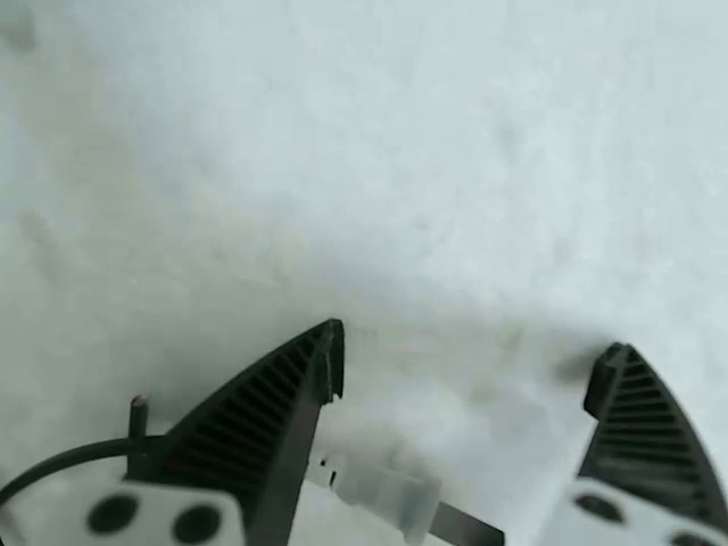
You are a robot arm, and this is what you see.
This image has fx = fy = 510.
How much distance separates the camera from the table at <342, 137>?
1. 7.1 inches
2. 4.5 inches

2. 4.5 inches

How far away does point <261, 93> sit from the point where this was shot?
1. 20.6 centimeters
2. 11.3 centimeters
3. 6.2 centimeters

2. 11.3 centimeters

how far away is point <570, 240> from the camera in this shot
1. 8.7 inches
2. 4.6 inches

2. 4.6 inches

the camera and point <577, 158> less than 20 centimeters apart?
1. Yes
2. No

1. Yes

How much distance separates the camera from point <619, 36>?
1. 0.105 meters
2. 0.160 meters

1. 0.105 meters

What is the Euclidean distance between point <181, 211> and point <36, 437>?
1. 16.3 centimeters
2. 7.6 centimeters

2. 7.6 centimeters

